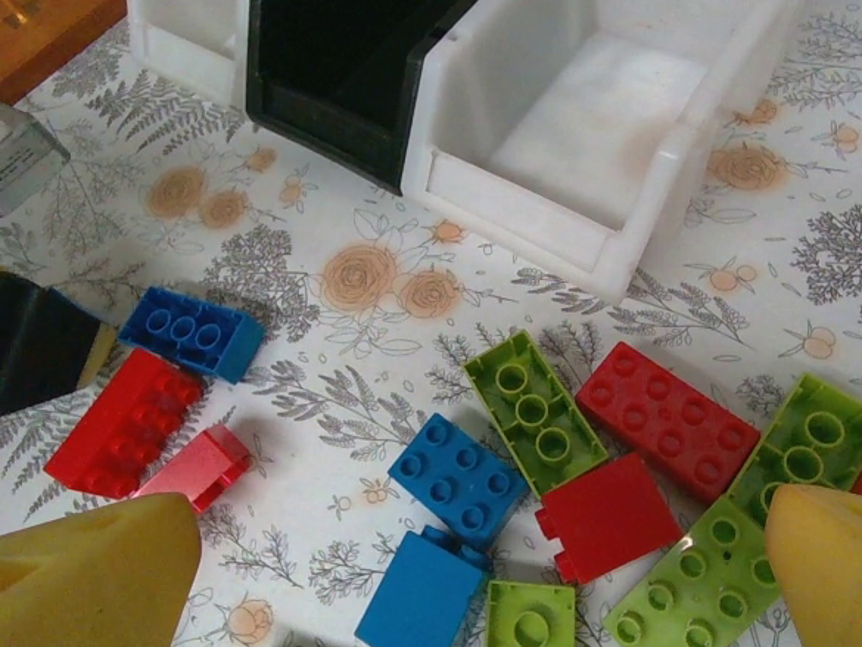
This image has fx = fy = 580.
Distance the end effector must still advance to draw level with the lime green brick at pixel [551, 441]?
0.117 metres.
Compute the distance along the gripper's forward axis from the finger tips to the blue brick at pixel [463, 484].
0.103 metres.
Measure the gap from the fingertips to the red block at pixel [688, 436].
0.149 metres.
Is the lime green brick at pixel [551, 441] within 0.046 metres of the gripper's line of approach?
No.
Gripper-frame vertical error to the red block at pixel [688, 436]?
Down by 0.067 metres.
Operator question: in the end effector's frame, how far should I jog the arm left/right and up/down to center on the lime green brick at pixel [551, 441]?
Right by 0.030 metres, then down by 0.078 metres.
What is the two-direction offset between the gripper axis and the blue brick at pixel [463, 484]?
Left by 0.005 metres, then down by 0.087 metres.
